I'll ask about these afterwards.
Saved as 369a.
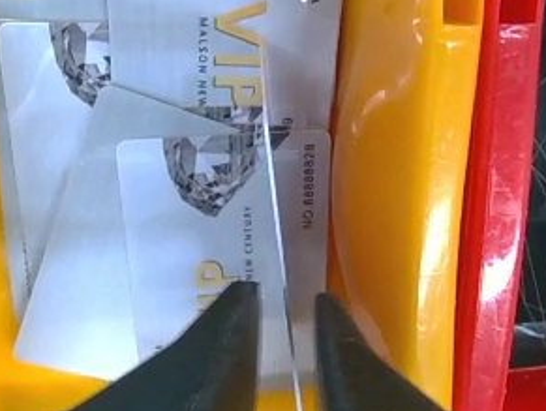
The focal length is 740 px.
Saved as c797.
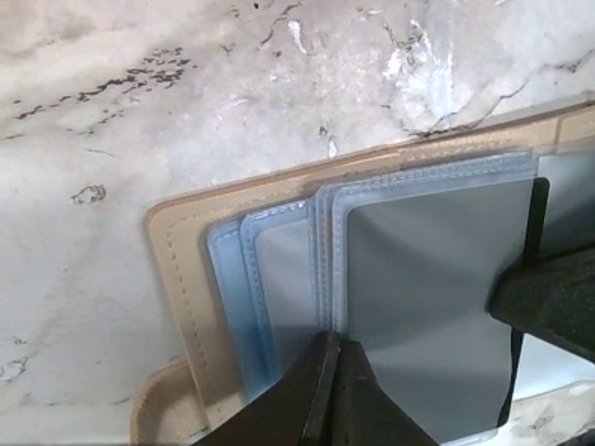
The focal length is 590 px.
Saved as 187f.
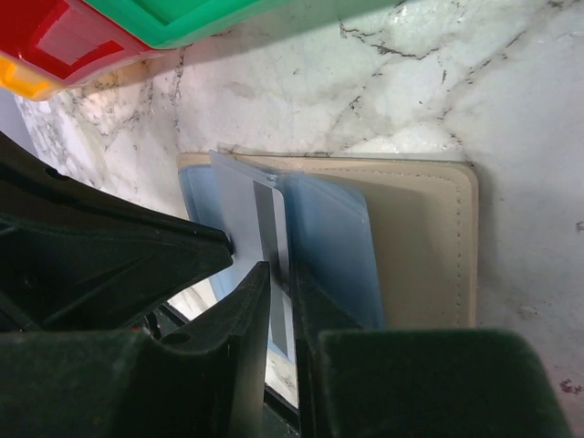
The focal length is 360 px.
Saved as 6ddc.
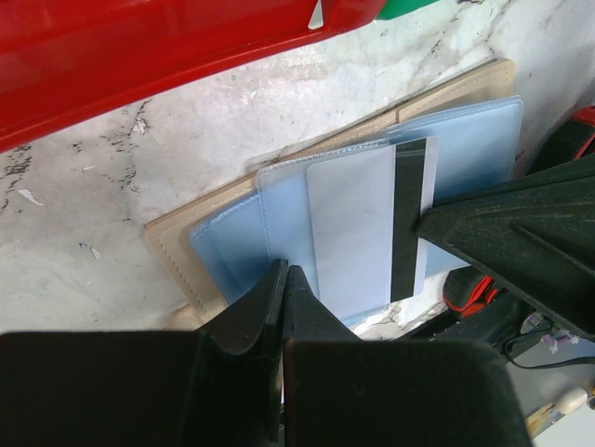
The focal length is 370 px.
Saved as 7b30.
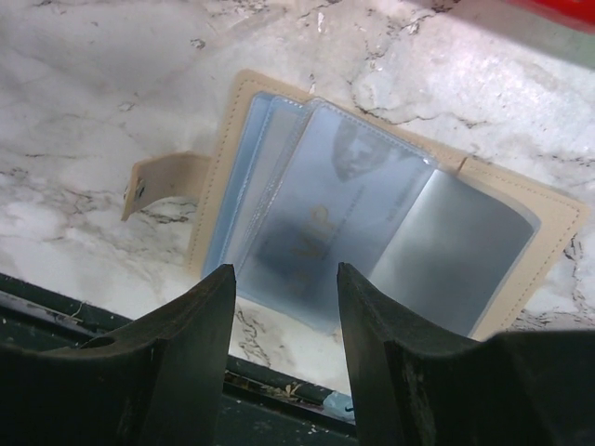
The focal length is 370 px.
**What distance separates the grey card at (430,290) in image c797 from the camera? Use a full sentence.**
The grey card at (430,290) in image c797 sits 0.153 metres from the camera.

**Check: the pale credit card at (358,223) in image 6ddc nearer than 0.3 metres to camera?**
yes

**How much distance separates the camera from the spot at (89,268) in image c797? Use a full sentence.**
The estimated depth of the spot at (89,268) in image c797 from the camera is 0.127 metres.

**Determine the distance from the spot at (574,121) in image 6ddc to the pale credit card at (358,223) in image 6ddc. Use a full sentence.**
The direct distance between the spot at (574,121) in image 6ddc and the pale credit card at (358,223) in image 6ddc works out to 0.136 metres.

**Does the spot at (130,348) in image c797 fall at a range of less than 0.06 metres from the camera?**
no

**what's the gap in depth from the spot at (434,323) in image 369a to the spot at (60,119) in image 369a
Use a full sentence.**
The camera's distance to the spot at (60,119) in image 369a is greater than its distance to the spot at (434,323) in image 369a by 0.038 metres.

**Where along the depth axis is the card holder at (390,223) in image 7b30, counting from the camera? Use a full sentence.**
The card holder at (390,223) in image 7b30 has a depth from the camera of 0.157 metres.

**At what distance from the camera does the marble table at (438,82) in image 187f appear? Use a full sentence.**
From where the picture was taken, the marble table at (438,82) in image 187f is about 0.086 metres away.

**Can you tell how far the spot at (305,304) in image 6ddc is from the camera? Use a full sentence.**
The spot at (305,304) in image 6ddc has a depth from the camera of 0.097 metres.

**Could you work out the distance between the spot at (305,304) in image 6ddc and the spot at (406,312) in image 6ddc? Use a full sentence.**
A string stretched from the spot at (305,304) in image 6ddc to the spot at (406,312) in image 6ddc would measure 0.152 metres.

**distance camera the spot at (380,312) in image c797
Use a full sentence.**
From where the picture was taken, the spot at (380,312) in image c797 is about 0.152 metres away.

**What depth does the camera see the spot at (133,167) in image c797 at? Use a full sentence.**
In camera coordinates, the spot at (133,167) in image c797 has a depth of 0.121 metres.

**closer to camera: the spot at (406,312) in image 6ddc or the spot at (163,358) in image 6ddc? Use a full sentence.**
Between the spot at (406,312) in image 6ddc and the spot at (163,358) in image 6ddc, the one more in the foreground is the spot at (163,358) in image 6ddc.

